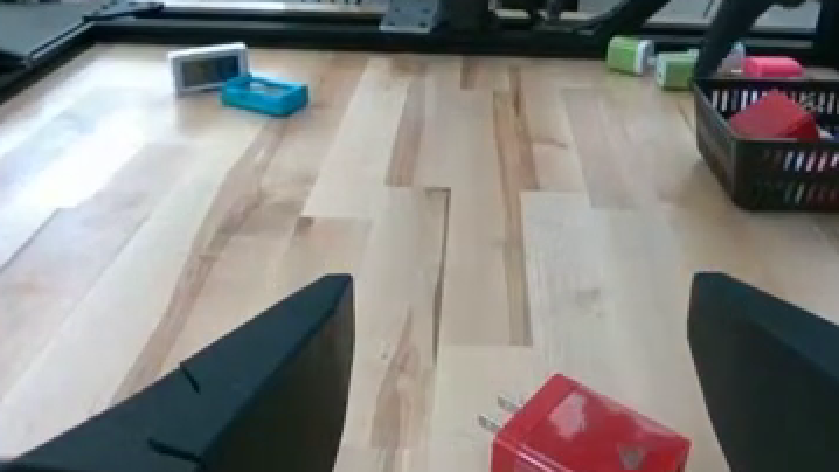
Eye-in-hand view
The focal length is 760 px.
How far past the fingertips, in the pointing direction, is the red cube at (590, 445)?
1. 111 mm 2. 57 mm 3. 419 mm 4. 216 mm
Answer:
1
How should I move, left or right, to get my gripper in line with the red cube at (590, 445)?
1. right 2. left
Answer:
1
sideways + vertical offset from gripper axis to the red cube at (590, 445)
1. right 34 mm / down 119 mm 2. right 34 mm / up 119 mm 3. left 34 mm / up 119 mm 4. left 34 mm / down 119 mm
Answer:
1
